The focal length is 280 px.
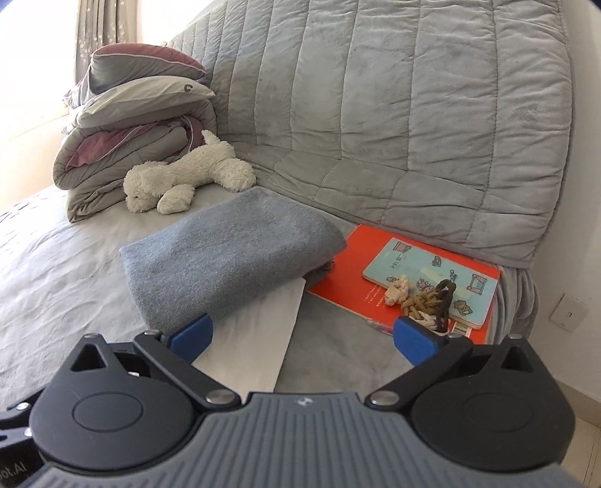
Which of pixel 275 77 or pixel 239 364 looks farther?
pixel 275 77

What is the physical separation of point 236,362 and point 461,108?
0.432 meters

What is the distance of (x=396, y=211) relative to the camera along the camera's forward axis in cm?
40.8

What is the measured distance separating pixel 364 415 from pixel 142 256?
0.985ft

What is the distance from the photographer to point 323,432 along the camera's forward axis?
0.151ft

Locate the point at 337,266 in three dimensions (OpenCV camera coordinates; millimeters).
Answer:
(46, 23, 374)

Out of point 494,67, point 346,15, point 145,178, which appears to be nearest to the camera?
point 494,67

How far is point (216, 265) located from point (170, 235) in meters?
0.096

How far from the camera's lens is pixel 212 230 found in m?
0.312

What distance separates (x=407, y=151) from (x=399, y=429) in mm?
439

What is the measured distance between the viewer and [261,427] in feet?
0.154

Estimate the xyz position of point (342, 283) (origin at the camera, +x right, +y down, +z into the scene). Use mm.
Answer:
(50, 43, 349)

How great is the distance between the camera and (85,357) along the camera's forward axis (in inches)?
2.64

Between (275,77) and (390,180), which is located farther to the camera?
(275,77)

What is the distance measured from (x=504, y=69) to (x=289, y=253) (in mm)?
394

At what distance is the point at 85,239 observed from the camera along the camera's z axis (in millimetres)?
484

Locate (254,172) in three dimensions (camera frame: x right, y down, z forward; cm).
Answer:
(-11.3, -17.9, 62.8)

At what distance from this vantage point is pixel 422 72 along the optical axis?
1.128 feet

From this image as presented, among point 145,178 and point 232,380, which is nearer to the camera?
point 232,380

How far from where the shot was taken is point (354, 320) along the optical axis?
0.296m

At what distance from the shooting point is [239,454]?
3.9cm

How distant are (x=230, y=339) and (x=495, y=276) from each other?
0.334 metres

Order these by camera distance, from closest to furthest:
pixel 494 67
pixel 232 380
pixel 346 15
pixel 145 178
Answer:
pixel 232 380, pixel 494 67, pixel 346 15, pixel 145 178
